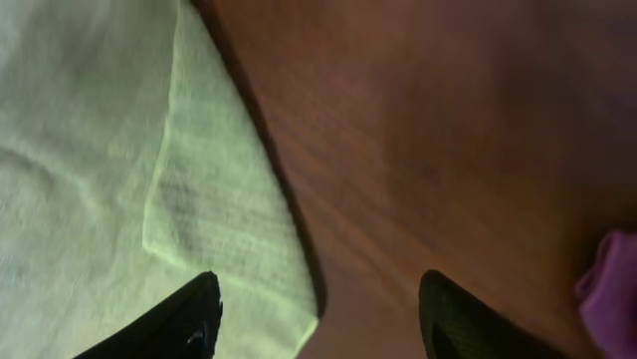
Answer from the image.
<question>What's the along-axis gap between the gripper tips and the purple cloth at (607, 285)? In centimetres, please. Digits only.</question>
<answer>11.5</answer>
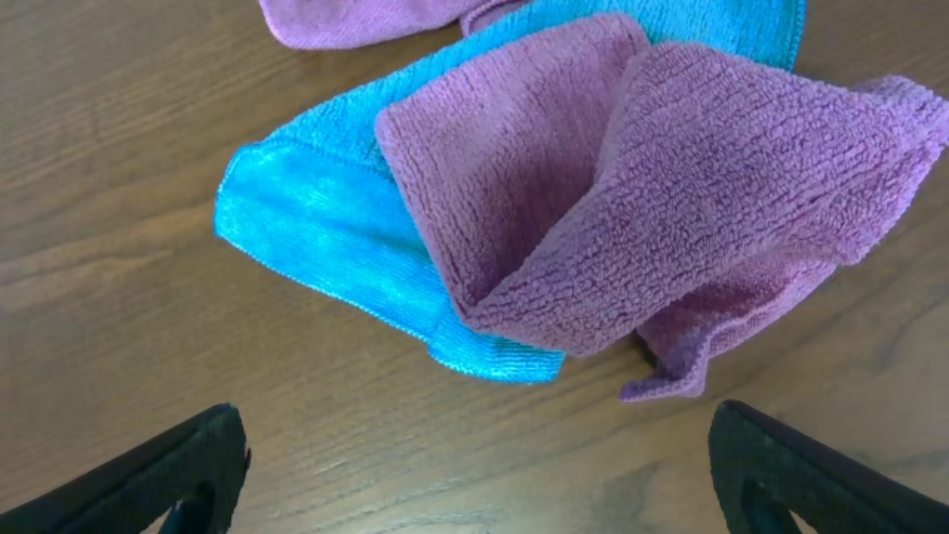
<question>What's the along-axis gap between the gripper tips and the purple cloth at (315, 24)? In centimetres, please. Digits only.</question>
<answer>20.8</answer>
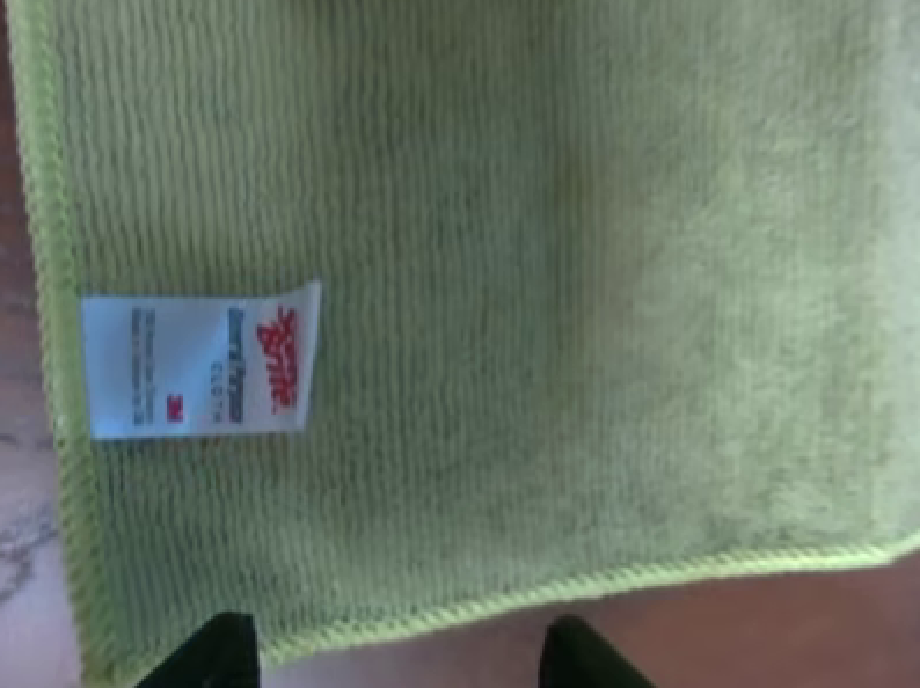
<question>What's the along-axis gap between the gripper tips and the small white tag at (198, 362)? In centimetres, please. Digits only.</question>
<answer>3.2</answer>
